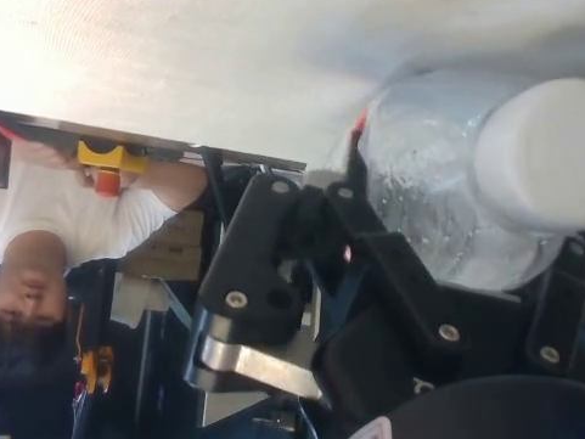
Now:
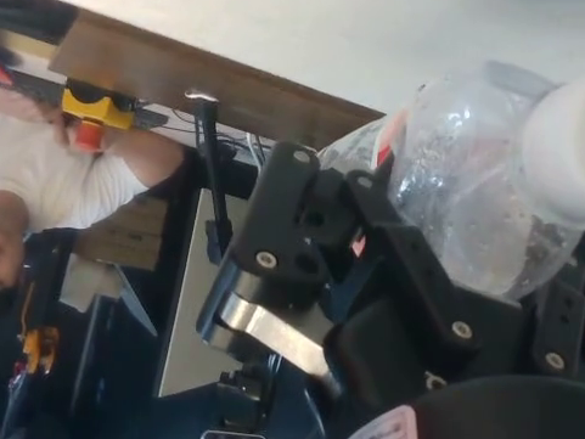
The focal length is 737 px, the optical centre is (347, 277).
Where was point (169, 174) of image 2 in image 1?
[195, 198]
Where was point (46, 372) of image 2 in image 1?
[105, 391]
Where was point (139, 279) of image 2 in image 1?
[184, 290]
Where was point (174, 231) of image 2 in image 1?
[213, 240]
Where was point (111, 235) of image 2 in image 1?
[152, 250]
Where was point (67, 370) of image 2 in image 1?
[127, 383]
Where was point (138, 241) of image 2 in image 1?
[179, 253]
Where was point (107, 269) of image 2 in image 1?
[153, 284]
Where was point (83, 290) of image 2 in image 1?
[132, 307]
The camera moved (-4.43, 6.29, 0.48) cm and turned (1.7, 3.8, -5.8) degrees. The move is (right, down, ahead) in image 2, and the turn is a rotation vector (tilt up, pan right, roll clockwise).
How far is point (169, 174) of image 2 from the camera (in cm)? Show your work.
In image 1: (195, 198)
Lens distortion: small
With the camera's turn undone = (195, 198) rotated by (-1.7, -3.8, 5.8) degrees = (152, 201)
Disparity in y = 201 - 174 = 27 px
Pixels from centre = 201 - 277 = -76 px
Depth = (focal length * move down - pixels from centre * move ahead) / disparity = (737 * 6.29 - (-76) * 0.48) / 27 = (4635.73 - (-36.48)) / 27 = 4672.21 / 27 = 173.0 cm
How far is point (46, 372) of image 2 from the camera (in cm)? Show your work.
In image 1: (105, 391)
Lens distortion: small
With the camera's turn undone = (105, 391) rotated by (-1.7, -3.8, 5.8) degrees = (37, 388)
Disparity in y = 388 - 372 = 16 px
Pixels from centre = 388 - 277 = 111 px
Depth = (focal length * move down - pixels from centre * move ahead) / disparity = (737 * 6.29 - 111 * 0.48) / 16 = (4635.73 - 53.28) / 16 = 4582.45 / 16 = 286.4 cm
